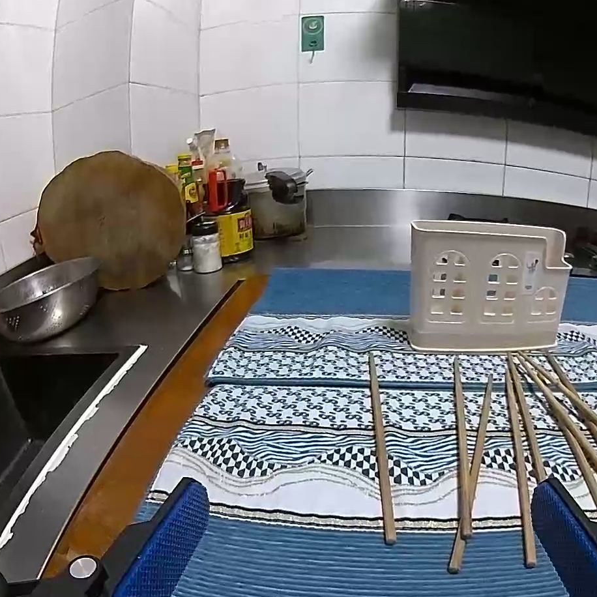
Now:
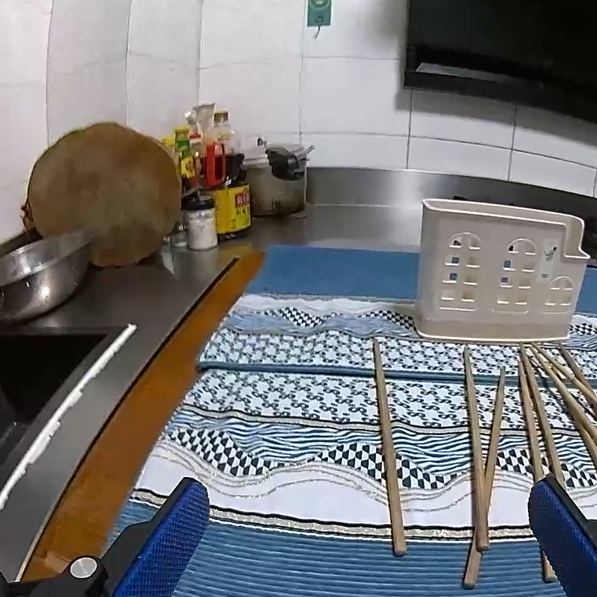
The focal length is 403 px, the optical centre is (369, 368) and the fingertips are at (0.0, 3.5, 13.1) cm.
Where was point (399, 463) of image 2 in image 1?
[391, 463]
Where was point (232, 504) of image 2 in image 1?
[240, 501]
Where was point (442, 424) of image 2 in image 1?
[432, 428]
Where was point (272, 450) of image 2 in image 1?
[275, 454]
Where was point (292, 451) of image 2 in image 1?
[294, 454]
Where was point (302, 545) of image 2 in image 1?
[301, 536]
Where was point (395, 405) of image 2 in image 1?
[389, 412]
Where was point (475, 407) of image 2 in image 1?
[463, 412]
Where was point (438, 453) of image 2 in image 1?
[427, 453]
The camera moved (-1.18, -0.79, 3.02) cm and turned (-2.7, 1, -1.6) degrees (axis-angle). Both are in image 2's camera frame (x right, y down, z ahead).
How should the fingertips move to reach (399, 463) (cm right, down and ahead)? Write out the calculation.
Same point in image 1: (391, 463)
Lens distortion: small
Corrected for the turn = (391, 463) rotated by (2.7, -1, 1.6) degrees = (381, 444)
Disparity in y = 444 − 463 = -19 px
Pixels from centre = 444 − 368 = 76 px
Depth = (focal length × move down − pixels from centre × move ahead) / disparity = (403 × (-0.79) − 76 × 3.02) / (-19) = (-318.37 − 229.52) / (-19) = -547.89 / (-19) = 28.8 cm
Right of the camera = (x − centre x) × depth / focal length = (399 − 369) × 28.8 / 403 = 2.1 cm
Down from the camera = (y − centre y) × depth / focal length = (463 − 368) × 28.8 / 403 = 6.8 cm
From the fingertips = (right, down, depth) − fingertips = (2.1, 6.8, 28.8) − (0.0, 3.5, 13.1) = (2.1, 3.3, 15.7) cm
Between the fingers? no
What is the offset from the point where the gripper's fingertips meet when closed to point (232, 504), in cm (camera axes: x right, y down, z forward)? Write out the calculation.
Same point in image 1: (240, 501)
Lens distortion: significant, but it mostly cancels in the depth
Corrected for the turn = (240, 501) rotated by (2.7, -1, 1.6) degrees = (231, 477)
Disparity in y = 477 − 504 = -27 px
Pixels from centre = 477 − 368 = 109 px
Depth = (focal length × move down − pixels from centre × move ahead) / disparity = (403 × (-0.79) − 109 × 3.02) / (-27) = (-318.37 − 329.18) / (-27) = -647.55 / (-27) = 24.0 cm
Right of the camera ≈ -8.9 cm
Down from the camera ≈ 8.8 cm
From the fingertips = (right, down, depth) − fingertips = (-8.9, 8.8, 24.0) − (0.0, 3.5, 13.1) = (-8.9, 5.3, 10.9) cm
Between the fingers? no
